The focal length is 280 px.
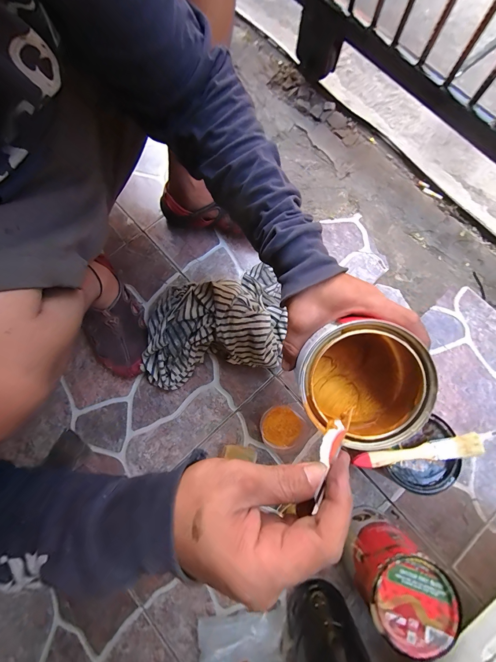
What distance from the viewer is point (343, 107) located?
676 millimetres

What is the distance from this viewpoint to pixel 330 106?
0.68 meters

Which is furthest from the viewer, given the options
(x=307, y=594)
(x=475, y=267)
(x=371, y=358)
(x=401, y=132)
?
(x=401, y=132)

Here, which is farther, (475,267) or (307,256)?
(475,267)

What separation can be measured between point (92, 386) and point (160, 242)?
0.31m

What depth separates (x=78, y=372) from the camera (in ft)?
1.70

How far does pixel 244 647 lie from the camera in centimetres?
38.5

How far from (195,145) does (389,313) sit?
247 mm

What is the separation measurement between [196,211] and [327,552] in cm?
52.2

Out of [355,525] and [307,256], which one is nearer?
[307,256]

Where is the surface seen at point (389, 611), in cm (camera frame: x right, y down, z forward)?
(16.3, 32.3, 31.8)

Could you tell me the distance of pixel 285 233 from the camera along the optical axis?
25.8cm

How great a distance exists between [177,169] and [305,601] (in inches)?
28.16

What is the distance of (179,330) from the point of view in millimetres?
457

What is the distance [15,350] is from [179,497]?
15.6cm

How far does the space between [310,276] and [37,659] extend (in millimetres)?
708

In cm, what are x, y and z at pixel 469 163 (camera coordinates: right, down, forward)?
(61.2, -46.2, 76.1)

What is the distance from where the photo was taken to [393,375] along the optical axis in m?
0.28

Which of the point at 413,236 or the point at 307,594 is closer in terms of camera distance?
the point at 307,594

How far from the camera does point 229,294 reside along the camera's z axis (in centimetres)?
44.2

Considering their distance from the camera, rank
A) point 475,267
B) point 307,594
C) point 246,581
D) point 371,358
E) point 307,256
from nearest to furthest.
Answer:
point 246,581
point 307,256
point 371,358
point 307,594
point 475,267

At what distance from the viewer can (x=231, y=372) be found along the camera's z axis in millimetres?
510

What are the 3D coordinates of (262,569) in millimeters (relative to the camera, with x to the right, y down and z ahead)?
(7, 116, 134)
